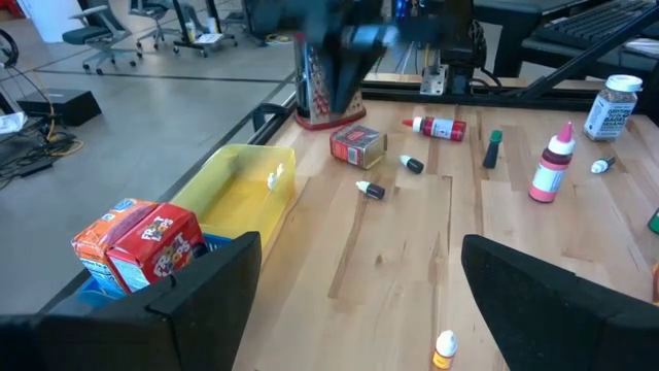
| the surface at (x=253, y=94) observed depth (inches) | 95.3 |
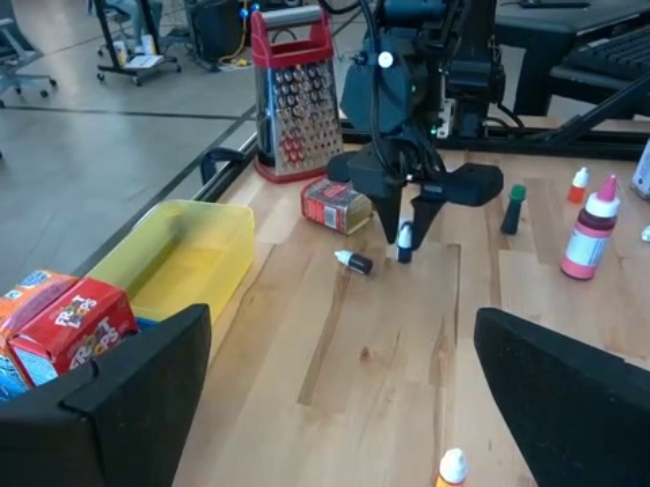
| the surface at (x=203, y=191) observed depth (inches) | 23.2 |
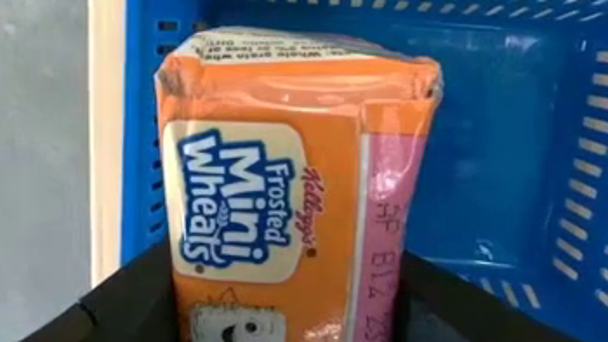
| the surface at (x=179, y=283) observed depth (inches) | 3.2 |
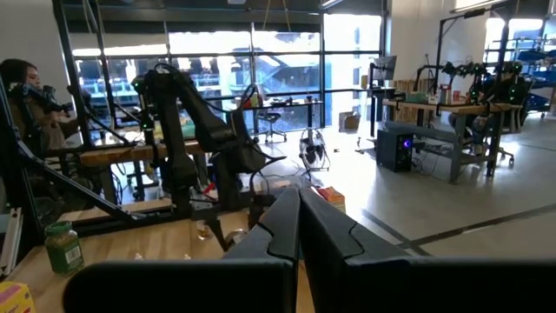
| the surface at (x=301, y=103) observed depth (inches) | 178.2 |
